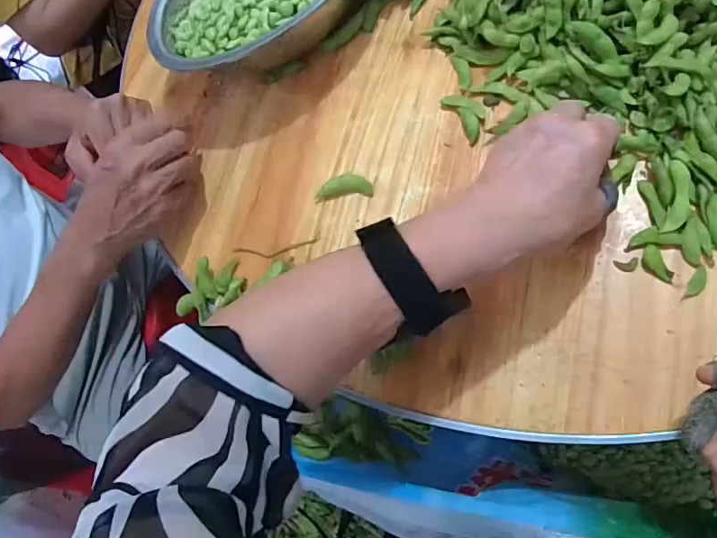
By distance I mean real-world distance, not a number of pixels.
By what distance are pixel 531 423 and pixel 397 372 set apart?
10.0cm

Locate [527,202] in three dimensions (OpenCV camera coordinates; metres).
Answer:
(0.089, -0.036, 0.283)

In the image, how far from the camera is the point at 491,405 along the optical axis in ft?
1.158

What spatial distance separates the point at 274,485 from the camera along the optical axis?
277 millimetres

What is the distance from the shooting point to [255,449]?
26.3 centimetres

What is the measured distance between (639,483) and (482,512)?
186 mm

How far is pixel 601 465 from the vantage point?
1.530ft

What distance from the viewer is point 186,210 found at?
19.58 inches

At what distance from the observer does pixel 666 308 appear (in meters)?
0.326

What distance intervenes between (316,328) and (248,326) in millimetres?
41

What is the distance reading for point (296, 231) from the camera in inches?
17.59

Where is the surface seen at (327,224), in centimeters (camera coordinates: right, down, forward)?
(-2.5, -3.5, 43.8)

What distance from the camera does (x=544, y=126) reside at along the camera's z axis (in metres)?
0.309

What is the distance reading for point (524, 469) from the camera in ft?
1.512

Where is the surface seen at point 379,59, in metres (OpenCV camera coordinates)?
(0.009, -0.186, 0.476)
